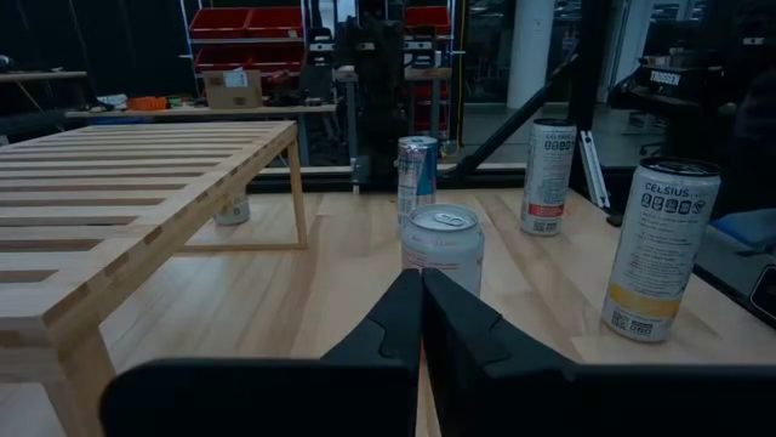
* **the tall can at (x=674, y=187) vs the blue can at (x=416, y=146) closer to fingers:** the tall can
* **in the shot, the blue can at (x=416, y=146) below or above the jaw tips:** above
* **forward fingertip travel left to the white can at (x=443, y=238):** 16.7 centimetres
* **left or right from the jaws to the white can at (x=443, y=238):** right
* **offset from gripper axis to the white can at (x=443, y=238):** 2.7 centimetres to the right; 5.3 centimetres down
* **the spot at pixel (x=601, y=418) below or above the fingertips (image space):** below
